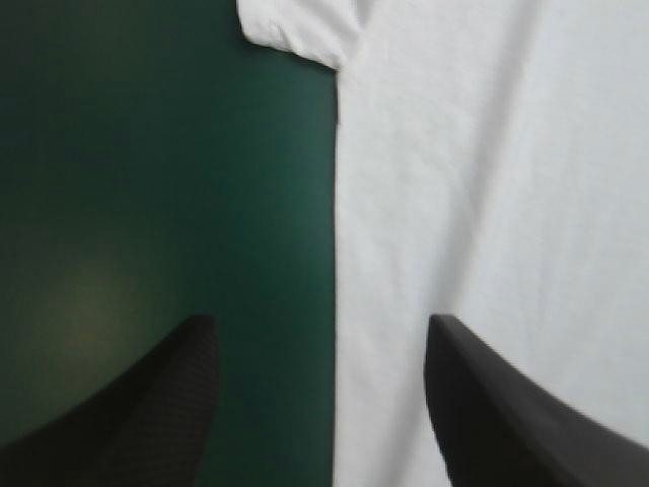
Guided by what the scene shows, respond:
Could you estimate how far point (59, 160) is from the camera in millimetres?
296

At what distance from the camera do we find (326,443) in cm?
28.2

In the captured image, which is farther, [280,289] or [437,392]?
[280,289]

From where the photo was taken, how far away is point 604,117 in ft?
0.988

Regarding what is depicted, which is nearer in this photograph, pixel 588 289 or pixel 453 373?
pixel 453 373

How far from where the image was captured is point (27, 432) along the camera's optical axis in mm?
280

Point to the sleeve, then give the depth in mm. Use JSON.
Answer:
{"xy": [299, 29], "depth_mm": 305}

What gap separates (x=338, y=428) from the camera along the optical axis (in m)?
0.283

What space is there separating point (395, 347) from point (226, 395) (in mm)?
99

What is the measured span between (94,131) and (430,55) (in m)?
0.205

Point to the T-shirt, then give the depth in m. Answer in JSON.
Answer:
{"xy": [487, 203], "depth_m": 0.284}

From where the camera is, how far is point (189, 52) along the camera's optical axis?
304 millimetres

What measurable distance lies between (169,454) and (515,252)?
0.245 metres

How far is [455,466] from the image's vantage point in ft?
0.326

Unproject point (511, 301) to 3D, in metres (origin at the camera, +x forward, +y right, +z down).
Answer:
(0.288, 0.109, 0.048)

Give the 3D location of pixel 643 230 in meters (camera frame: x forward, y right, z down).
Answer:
(0.295, 0.188, 0.007)

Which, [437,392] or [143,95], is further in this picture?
[143,95]

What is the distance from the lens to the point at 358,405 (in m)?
0.284
